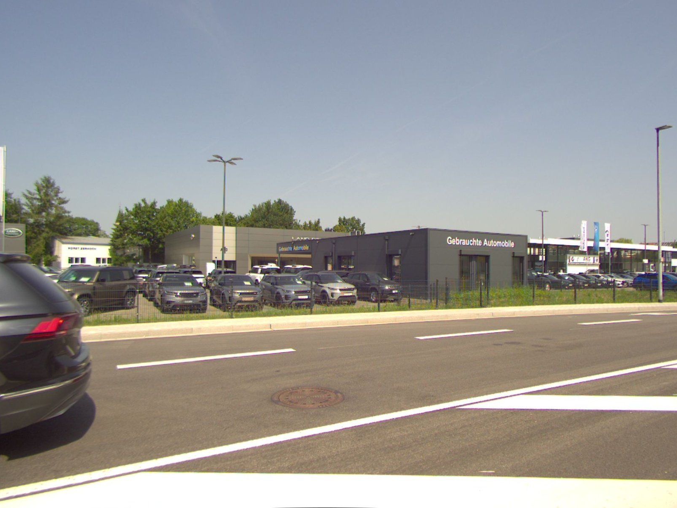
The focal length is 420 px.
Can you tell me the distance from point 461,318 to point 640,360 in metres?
6.35

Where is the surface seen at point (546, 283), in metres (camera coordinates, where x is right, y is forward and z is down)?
(16.84, 34.17, 2.33)

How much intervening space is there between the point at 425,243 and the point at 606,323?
13952 mm

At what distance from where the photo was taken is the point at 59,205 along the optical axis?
76889mm

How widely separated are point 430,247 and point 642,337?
1626 centimetres

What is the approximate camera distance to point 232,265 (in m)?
51.8

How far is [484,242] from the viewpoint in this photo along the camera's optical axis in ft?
91.4

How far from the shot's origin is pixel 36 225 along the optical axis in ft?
249

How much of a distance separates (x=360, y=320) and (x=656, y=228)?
17.4 meters

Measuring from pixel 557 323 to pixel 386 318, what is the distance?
15.4ft

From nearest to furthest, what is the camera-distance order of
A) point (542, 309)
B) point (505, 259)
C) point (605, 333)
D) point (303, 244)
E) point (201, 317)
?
point (201, 317)
point (605, 333)
point (542, 309)
point (505, 259)
point (303, 244)

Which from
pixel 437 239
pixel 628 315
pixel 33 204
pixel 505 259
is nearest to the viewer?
pixel 628 315

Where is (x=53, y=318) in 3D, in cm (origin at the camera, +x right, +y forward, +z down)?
(-220, 316, 47)

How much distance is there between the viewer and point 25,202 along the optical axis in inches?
2862

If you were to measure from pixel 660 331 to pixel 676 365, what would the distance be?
4300mm

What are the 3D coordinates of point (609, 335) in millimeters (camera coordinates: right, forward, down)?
(5919, 9250, 1707)

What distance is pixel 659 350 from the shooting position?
7553 mm

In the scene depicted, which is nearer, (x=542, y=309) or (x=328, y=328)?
(x=328, y=328)

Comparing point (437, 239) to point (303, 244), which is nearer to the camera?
point (437, 239)

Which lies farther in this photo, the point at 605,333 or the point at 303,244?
the point at 303,244

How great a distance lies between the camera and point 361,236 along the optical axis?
30539 millimetres

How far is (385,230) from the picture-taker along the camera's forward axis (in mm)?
28006

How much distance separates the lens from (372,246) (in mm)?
29347
